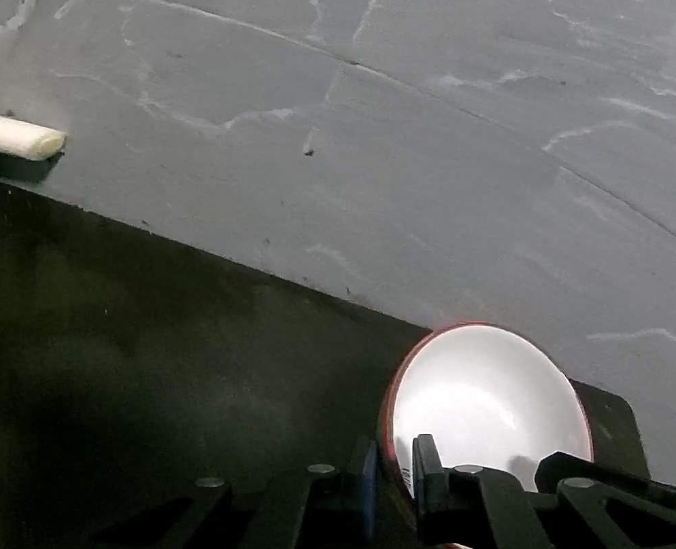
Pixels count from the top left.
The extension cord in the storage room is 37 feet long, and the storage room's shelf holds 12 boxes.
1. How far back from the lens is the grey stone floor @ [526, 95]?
About 0.231 meters.
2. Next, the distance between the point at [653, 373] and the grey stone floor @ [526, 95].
About 0.270 meters.
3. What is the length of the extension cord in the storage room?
37 feet
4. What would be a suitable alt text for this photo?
A robot gripper reaches a white bowl with a reddish rim at the edge of a dark surface, beside a grey, streaked surface.
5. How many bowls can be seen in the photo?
One
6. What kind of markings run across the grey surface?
Pale, vein-like streaks
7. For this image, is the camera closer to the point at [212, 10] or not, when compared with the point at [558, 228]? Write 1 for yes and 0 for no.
1
